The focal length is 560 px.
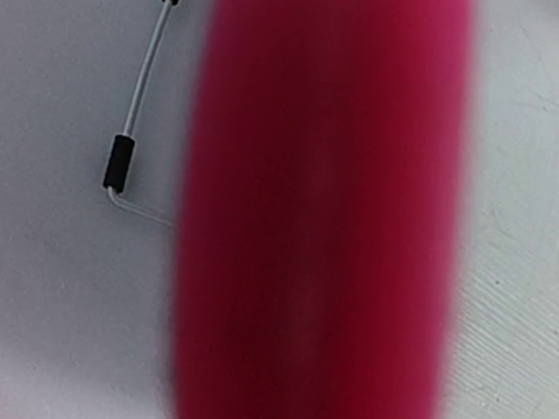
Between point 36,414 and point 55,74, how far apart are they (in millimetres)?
172

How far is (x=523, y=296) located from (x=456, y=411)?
9.5 cm

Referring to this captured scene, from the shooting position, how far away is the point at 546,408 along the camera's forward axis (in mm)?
325

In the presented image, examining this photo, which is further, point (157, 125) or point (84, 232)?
point (157, 125)

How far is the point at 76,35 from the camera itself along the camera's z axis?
29.4 cm

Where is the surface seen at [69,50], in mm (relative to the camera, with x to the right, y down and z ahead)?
(-119, -84, 289)

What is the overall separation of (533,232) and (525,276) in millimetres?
35

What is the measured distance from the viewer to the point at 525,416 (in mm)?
317

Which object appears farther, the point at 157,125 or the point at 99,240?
the point at 157,125

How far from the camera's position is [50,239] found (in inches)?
10.17

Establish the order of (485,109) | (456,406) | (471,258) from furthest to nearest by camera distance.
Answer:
1. (485,109)
2. (471,258)
3. (456,406)

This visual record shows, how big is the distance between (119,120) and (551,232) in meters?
0.302

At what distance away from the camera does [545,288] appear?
0.355 m

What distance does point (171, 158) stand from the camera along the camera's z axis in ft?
0.961

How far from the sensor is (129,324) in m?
0.260

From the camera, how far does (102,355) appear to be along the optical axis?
0.251 m

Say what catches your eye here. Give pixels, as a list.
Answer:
- blurred red band (328, 153)

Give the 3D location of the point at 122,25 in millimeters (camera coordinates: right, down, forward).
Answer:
(-94, -103, 306)
